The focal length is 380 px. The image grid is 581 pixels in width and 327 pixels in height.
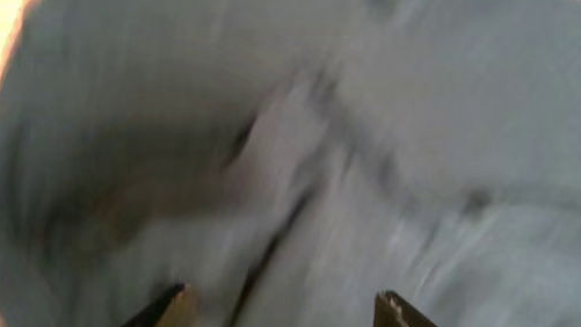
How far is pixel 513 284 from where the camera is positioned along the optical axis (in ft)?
0.591

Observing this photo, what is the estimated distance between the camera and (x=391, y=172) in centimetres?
16.3

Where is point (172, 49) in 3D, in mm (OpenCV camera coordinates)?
(-44, -43, 141)

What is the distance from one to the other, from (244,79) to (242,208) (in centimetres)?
5.1

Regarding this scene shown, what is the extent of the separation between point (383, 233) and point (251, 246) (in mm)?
58

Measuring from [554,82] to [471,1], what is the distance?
5.7cm

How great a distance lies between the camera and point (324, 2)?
0.153 m

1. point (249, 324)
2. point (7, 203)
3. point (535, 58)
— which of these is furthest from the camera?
point (535, 58)

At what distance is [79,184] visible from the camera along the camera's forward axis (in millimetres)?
137

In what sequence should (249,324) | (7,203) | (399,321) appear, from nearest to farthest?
1. (399,321)
2. (7,203)
3. (249,324)

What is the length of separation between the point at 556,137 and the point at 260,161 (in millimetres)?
143

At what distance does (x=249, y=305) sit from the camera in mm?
153

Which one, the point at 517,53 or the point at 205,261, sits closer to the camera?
the point at 205,261

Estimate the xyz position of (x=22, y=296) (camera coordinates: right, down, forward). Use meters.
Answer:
(-0.098, 0.049, 0.135)

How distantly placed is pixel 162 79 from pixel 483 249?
15.9 cm

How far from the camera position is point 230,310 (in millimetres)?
151

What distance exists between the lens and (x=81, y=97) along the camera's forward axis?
0.444ft

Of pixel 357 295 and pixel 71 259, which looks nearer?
pixel 71 259

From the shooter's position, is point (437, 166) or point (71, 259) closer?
point (71, 259)

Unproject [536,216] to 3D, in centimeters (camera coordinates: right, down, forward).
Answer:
(11.8, 2.5, 18.1)

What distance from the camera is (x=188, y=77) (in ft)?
0.469

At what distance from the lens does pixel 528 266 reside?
0.596 feet
